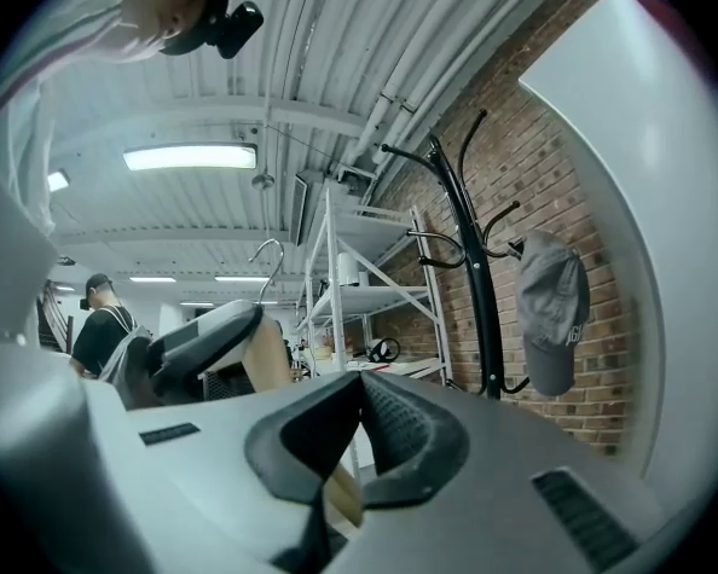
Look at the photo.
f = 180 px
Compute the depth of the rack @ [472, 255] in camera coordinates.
36.5 centimeters.
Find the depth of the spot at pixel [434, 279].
100.3 centimeters.
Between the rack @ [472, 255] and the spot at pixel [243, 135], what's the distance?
193.5 centimeters.
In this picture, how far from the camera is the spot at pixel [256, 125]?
109.3 centimeters.
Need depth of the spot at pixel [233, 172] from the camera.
148.5 centimeters.
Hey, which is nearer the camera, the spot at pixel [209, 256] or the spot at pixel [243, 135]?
The spot at pixel [243, 135].
